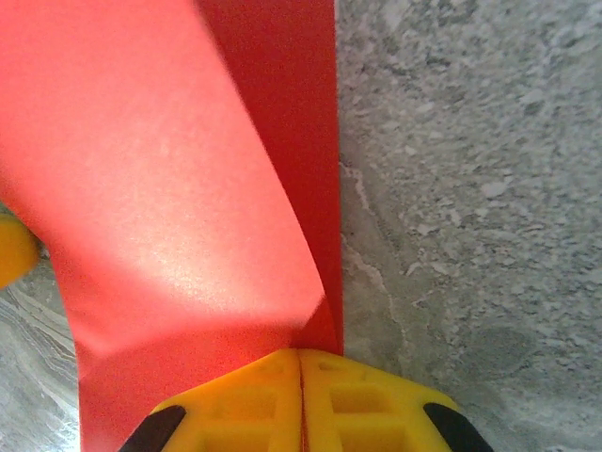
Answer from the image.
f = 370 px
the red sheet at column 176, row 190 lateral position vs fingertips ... 0.031m left
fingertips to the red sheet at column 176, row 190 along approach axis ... 0.013m
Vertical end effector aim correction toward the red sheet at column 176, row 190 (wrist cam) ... up
